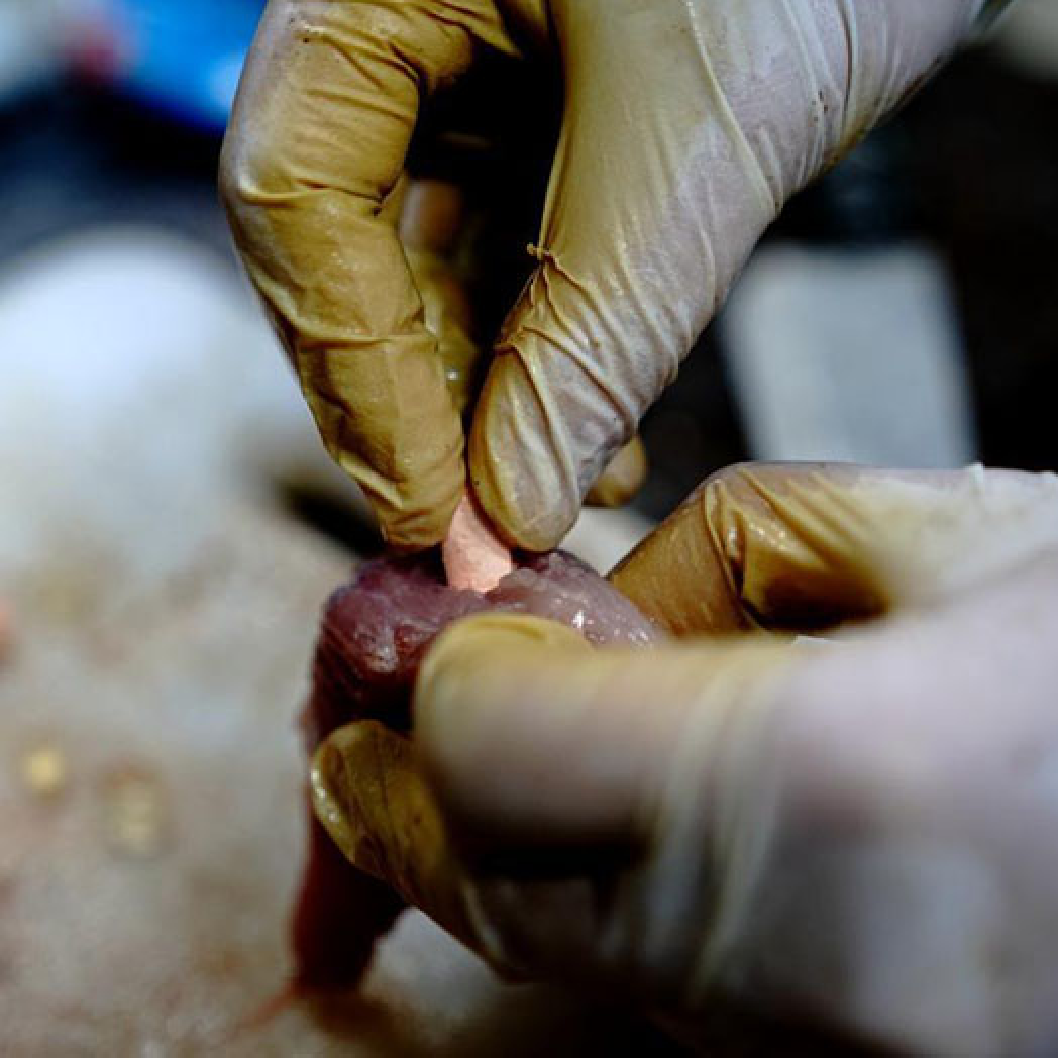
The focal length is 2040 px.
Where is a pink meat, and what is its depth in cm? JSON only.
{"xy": [382, 693], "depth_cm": 29.7}
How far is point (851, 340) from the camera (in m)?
0.490
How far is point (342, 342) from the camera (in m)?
0.298
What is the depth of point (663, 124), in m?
0.297
